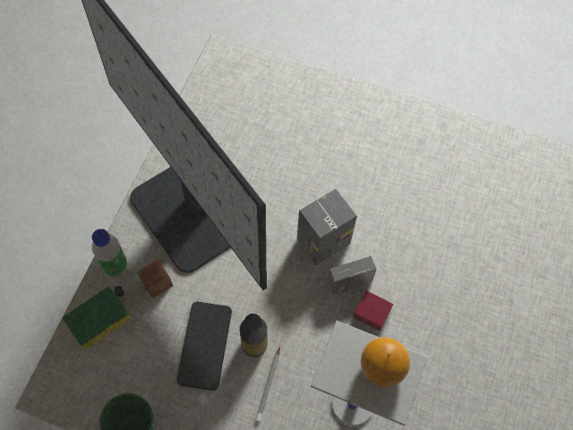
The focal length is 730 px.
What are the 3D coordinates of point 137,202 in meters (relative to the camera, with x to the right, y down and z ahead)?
(-0.300, -0.026, 1.463)

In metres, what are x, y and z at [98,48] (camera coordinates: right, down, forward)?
(-0.338, -0.300, 1.310)

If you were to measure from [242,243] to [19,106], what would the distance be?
1504 mm

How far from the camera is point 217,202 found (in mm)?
1171

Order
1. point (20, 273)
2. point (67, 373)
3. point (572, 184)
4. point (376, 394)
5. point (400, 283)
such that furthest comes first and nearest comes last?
point (20, 273), point (572, 184), point (400, 283), point (67, 373), point (376, 394)

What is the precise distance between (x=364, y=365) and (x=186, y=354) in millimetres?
416

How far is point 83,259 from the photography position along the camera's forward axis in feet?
7.06

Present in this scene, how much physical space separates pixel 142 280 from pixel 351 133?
540 millimetres

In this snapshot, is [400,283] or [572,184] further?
[572,184]

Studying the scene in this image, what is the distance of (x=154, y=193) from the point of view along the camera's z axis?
4.830 ft

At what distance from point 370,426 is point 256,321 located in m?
0.28

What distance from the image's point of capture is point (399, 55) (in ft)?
8.19

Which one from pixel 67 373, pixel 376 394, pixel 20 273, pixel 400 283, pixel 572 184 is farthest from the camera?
pixel 20 273

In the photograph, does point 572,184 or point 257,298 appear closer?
point 257,298

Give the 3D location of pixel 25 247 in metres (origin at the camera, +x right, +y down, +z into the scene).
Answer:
(-0.780, 0.098, 2.163)

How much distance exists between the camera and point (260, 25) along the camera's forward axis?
254.0 cm

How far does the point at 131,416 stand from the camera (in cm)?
128.8

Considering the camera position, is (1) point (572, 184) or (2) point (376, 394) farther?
(1) point (572, 184)

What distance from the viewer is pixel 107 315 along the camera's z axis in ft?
4.37

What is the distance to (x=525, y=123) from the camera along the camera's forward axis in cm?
238.6

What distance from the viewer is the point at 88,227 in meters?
2.19

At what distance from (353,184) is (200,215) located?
0.32m

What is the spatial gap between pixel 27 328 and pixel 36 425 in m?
0.28
